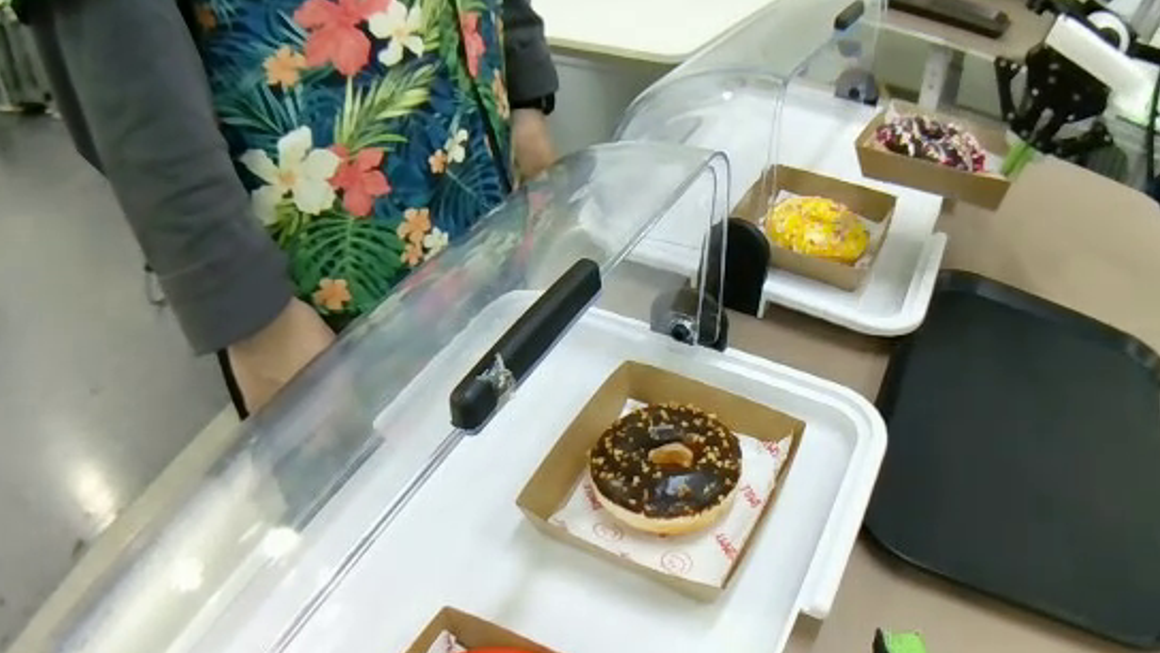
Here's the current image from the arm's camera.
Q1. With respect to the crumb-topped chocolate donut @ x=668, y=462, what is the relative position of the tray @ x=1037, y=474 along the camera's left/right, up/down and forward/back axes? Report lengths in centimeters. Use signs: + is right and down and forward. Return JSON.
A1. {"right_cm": 27.0, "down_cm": 1.3, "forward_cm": 3.3}

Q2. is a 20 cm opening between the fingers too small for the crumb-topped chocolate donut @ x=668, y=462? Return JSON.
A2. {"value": false}

